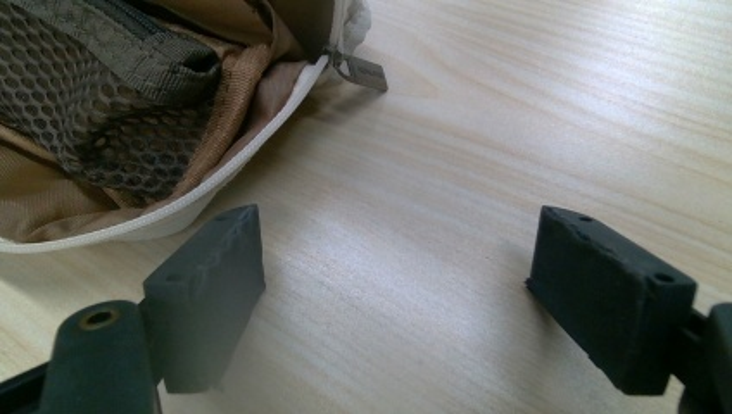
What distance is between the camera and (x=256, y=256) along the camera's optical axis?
0.09 meters

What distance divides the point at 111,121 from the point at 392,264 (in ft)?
0.28

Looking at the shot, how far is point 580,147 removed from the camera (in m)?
0.14

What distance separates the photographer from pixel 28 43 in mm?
97

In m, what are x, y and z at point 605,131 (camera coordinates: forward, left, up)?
(0.139, -0.090, 0.028)

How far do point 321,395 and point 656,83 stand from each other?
6.75 inches

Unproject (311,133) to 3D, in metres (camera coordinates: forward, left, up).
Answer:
(0.140, 0.020, 0.027)

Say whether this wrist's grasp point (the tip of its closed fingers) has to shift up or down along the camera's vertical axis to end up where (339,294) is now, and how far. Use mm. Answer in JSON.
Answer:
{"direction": "down", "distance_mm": 20}

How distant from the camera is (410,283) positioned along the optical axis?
4.44 inches

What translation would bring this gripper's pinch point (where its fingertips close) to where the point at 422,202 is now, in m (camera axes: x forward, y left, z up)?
(0.013, -0.010, 0.008)

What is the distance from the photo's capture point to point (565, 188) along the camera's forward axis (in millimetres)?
128

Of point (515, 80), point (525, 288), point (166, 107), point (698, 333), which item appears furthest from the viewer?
point (515, 80)

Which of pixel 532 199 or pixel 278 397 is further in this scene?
pixel 532 199

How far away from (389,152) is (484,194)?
36mm

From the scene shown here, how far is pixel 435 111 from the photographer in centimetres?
14.4

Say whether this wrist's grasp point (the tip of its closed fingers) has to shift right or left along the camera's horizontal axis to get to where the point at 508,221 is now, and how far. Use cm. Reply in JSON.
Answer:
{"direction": "right", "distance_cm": 3.8}

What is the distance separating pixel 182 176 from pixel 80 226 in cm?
2.7

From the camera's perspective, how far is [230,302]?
74mm

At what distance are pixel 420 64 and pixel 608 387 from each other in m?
0.13

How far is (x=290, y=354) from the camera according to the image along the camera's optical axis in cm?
10.4

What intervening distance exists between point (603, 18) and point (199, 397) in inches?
8.57

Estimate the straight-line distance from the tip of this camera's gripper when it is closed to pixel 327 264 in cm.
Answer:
2.4

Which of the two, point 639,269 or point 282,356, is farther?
point 282,356

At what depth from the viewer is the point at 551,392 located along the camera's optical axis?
0.10 meters

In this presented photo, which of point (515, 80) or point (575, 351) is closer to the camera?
point (575, 351)

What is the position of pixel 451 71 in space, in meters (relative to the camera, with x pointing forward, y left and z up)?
(0.155, -0.036, 0.056)

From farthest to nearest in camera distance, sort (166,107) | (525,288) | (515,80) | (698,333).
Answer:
1. (515,80)
2. (525,288)
3. (166,107)
4. (698,333)
